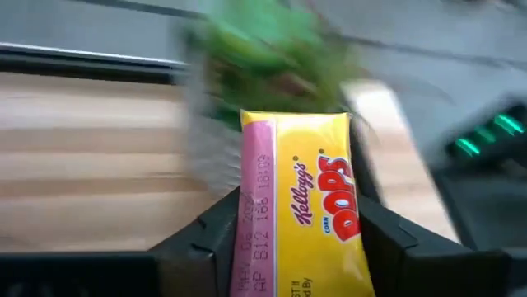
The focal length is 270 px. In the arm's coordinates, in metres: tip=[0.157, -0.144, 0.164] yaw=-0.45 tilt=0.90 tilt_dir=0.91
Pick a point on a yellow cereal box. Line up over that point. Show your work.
Yellow cereal box: at (317, 198)
Where the gripper would land: (295, 193)
Gap right in the picture ≈ -0.004 m
Gap up in the picture ≈ -0.012 m
Picture right, in the arm's axes = (cos(yaw), sin(yaw)) = (cos(-0.45), sin(-0.45)) = (0.900, -0.435)
Picture up, in the arm's axes = (-sin(yaw), cos(yaw)) = (0.435, 0.900)
Move = gap right × picture right + gap up × picture up = -0.004 × (0.900, -0.435) + (-0.012) × (0.435, 0.900) = (-0.009, -0.009) m
Goal = tip + move = (0.157, -0.144) + (-0.009, -0.009) = (0.148, -0.153) m
Distance to move = √((-0.009)² + (-0.009)²) = 0.013 m
Lined up already (within 0.02 m)? 0.013 < 0.02, so yes
